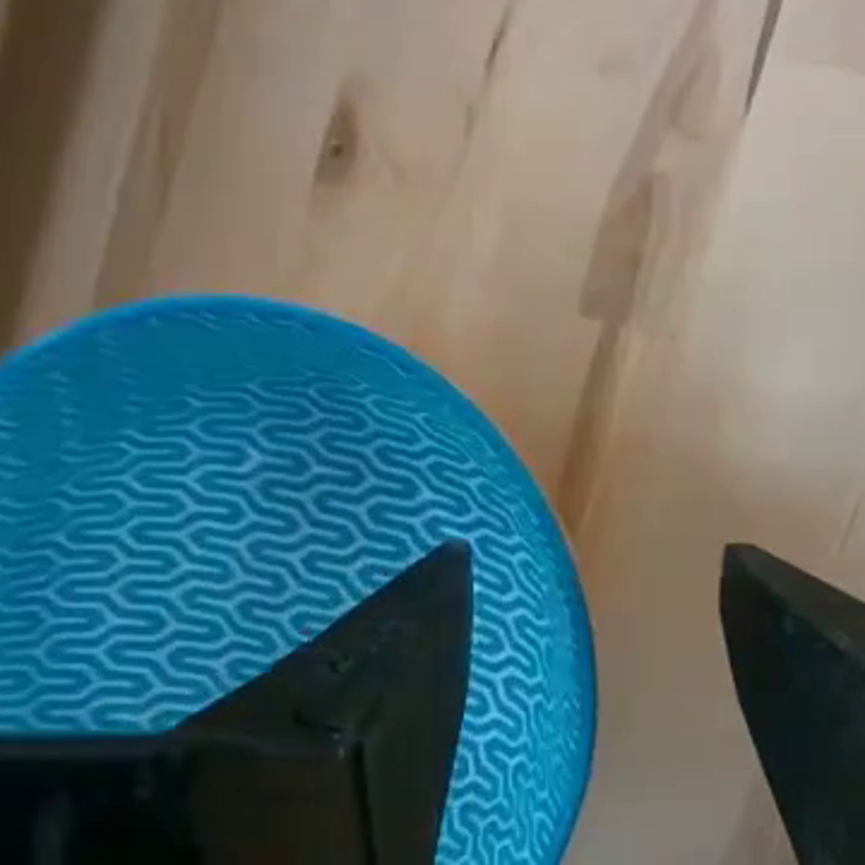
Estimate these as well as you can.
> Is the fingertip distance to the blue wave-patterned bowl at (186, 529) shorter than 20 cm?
yes
